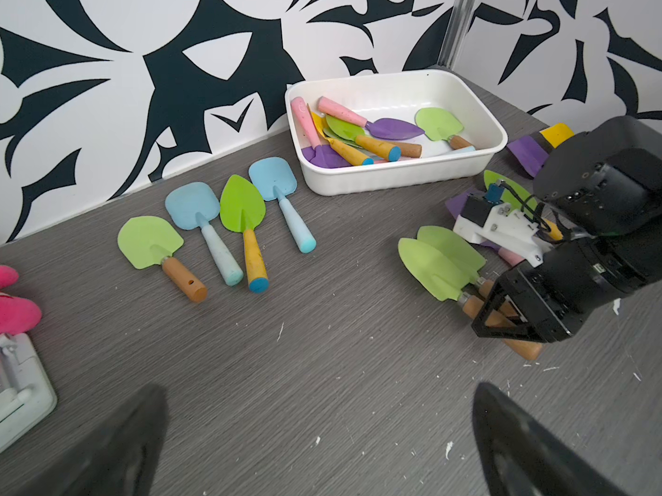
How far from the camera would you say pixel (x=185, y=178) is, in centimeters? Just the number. 52.8
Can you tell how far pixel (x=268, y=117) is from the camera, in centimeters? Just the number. 61.5
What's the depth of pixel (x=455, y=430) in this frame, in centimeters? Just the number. 35.6
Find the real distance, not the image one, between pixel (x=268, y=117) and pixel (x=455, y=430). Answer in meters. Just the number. 0.562
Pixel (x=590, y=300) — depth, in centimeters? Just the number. 28.7
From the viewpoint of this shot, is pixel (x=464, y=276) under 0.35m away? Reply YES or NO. NO
